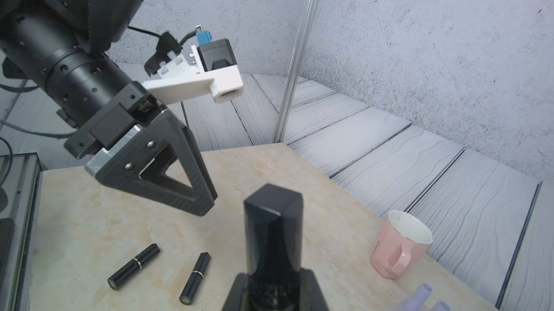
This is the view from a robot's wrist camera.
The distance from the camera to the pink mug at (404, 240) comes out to 39.8 centimetres.
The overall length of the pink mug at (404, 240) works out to 12.8 centimetres.
